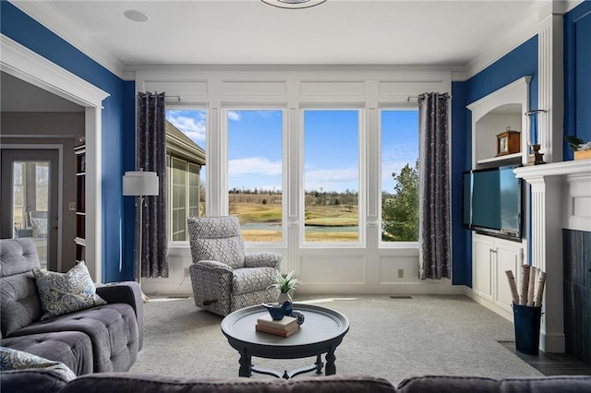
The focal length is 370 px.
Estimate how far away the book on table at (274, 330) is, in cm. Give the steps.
Edges: (255, 329), (298, 330)
Actual size ≈ 26.8 cm
Size in the image = √((298 - 255)² + (330 - 329)²) = 43 px
Distance from the camera = focal length · actual size / size in the image = 370 · 26.8 / 43 = 230.6 cm
